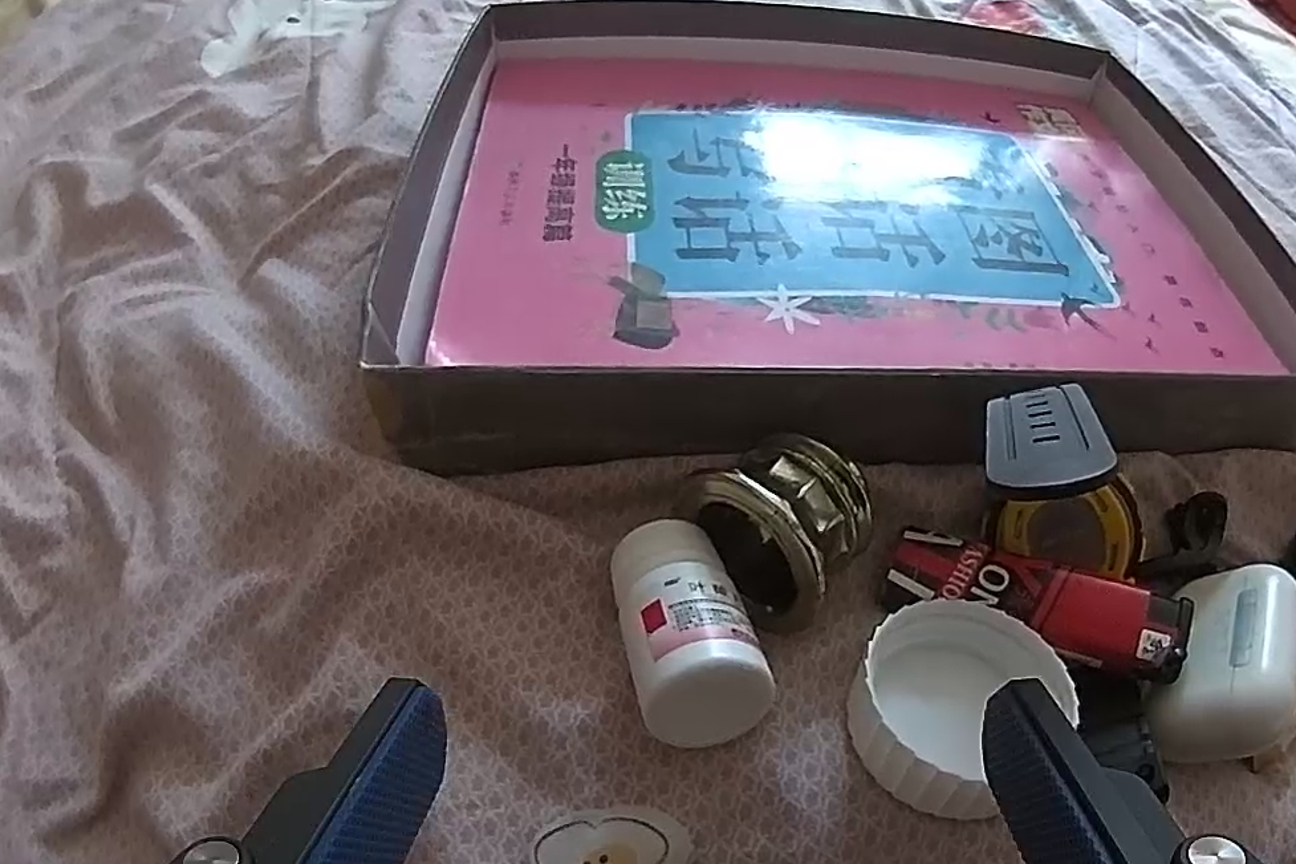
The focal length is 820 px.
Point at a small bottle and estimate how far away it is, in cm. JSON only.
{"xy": [702, 677], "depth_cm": 15.3}
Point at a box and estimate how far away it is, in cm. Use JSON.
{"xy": [671, 228], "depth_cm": 26.2}
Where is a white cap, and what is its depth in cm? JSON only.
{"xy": [937, 660], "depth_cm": 17.9}
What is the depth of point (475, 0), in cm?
38.8
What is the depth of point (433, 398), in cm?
18.1
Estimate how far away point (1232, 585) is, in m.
0.19
